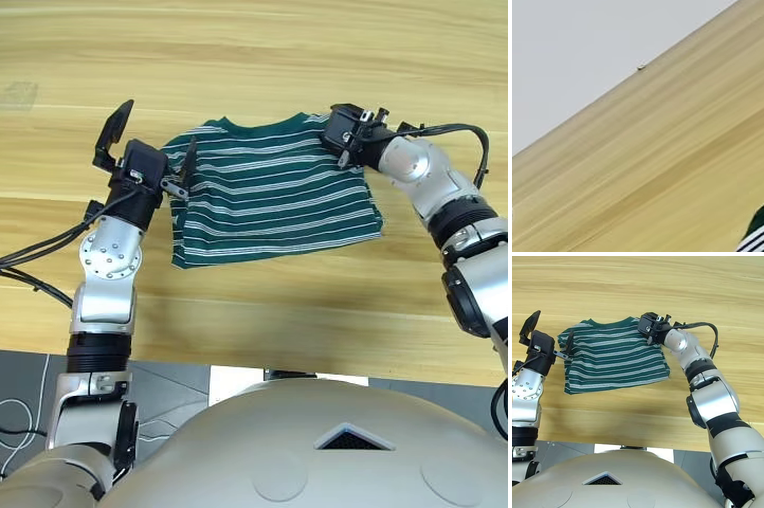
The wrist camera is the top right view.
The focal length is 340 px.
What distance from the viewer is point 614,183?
378 mm

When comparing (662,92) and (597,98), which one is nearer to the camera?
(662,92)

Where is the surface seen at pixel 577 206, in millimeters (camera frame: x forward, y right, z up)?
(376, -69, -92)

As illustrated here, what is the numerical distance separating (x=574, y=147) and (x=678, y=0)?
416mm

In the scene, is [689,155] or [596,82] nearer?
[689,155]

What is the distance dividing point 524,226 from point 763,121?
0.983 feet

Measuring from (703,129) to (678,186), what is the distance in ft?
0.305

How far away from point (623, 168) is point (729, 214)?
0.610 feet

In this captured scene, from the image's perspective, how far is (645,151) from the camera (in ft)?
1.321

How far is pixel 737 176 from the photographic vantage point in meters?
0.266

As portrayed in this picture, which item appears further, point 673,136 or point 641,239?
point 673,136

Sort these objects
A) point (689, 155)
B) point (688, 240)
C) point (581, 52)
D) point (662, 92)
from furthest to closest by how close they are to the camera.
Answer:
point (581, 52)
point (662, 92)
point (689, 155)
point (688, 240)

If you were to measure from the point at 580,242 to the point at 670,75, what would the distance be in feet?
1.271

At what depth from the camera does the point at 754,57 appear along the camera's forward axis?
47.0cm

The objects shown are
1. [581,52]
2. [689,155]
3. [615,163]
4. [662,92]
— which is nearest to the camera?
[689,155]

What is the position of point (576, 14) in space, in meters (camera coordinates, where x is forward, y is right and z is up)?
(0.759, -0.130, 0.232)

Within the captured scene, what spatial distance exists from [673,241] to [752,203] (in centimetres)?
6.1

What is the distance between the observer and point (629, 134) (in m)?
0.484

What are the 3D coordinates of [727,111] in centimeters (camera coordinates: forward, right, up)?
(37.8, 9.8, 1.5)

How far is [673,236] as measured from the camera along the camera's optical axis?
0.792 feet

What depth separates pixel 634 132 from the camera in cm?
47.8

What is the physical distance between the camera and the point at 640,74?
0.770 meters

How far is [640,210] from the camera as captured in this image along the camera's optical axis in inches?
11.73
